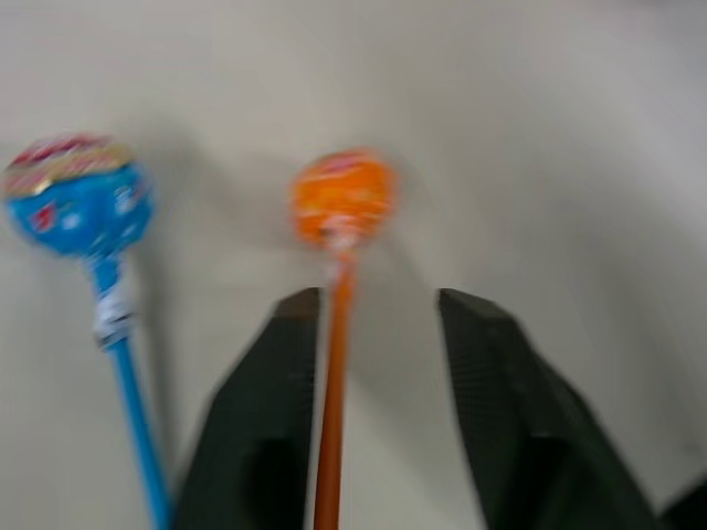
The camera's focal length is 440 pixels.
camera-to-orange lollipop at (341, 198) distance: 11.7 centimetres
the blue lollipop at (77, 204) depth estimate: 10.4 centimetres
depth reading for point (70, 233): 10.5 centimetres
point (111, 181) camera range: 10.7 centimetres
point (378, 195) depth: 12.0 centimetres
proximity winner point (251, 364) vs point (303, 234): point (251, 364)
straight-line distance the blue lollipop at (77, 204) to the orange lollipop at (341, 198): 6.5 centimetres
